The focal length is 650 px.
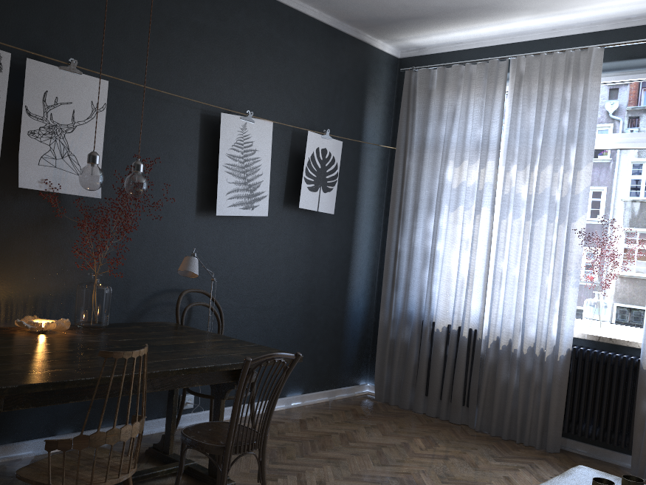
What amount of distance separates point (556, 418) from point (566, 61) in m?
2.45

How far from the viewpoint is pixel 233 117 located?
169 inches

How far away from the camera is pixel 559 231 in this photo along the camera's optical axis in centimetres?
452

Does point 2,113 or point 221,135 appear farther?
point 221,135

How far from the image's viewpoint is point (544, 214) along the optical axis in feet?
15.3

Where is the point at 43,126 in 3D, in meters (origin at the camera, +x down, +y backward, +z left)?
(-0.59, -3.34, 1.43)

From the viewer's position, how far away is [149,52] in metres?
3.89

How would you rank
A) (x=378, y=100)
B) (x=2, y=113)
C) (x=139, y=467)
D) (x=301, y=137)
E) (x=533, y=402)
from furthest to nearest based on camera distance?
(x=378, y=100) → (x=301, y=137) → (x=533, y=402) → (x=139, y=467) → (x=2, y=113)

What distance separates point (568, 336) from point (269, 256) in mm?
2150

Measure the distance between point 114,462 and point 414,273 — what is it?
3317 millimetres

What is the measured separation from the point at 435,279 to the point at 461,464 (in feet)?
5.28

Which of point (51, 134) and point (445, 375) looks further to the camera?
point (445, 375)

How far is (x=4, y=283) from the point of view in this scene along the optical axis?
334 centimetres

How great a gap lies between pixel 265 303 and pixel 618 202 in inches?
103

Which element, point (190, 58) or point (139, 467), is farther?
point (190, 58)

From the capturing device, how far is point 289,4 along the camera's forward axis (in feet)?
15.4

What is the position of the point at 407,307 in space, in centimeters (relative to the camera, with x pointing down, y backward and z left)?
(53, -538, -69)

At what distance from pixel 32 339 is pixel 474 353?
3.20m

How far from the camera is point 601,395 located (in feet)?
14.4

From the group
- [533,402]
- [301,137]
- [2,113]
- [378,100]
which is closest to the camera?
[2,113]

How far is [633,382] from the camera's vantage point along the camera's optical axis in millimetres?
4263

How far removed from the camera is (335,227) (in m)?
5.30

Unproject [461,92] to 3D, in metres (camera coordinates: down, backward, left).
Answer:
(-1.17, -5.20, -1.08)
